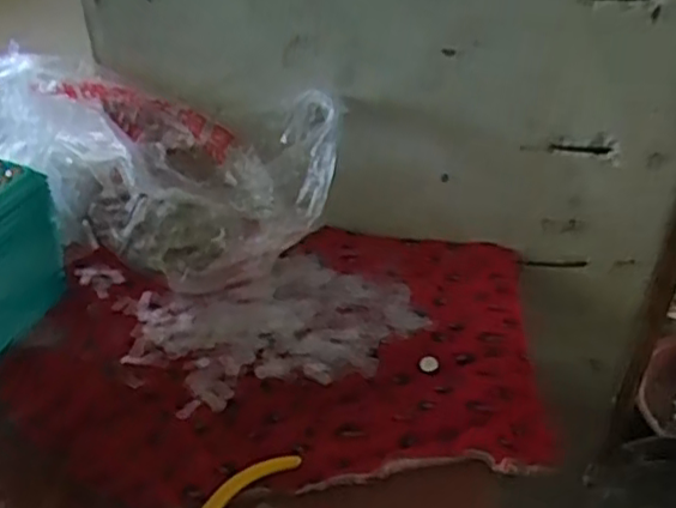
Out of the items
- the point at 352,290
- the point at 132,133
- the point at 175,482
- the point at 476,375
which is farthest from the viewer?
the point at 132,133

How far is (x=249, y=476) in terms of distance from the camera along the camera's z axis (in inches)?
16.02

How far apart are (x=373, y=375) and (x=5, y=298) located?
240 mm

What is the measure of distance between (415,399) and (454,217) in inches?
7.25

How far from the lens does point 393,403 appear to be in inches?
17.82

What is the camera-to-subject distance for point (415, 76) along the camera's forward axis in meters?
0.51

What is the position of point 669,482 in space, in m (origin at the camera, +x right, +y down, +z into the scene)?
(0.465, 0.321, 1.056)

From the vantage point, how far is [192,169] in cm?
59.8

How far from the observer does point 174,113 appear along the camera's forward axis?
572mm

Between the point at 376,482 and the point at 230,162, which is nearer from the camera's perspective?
the point at 376,482

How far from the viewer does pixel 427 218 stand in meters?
0.60

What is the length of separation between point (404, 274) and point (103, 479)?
26.4 cm

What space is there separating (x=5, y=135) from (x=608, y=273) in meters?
0.48

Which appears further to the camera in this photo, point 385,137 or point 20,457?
point 385,137

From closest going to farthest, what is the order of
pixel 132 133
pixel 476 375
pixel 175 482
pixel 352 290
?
pixel 175 482 → pixel 476 375 → pixel 352 290 → pixel 132 133

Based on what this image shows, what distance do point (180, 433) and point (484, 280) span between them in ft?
0.82

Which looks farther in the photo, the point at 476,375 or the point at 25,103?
the point at 25,103

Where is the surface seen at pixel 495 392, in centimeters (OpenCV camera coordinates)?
(9.7, 8.6, 46.3)

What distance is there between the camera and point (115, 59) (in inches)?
22.91

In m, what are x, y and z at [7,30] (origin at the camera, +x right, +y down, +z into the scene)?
(-0.257, -0.174, 0.574)

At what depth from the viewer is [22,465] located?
0.42 meters

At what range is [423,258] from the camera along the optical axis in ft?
1.93

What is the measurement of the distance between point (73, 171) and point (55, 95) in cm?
6.0
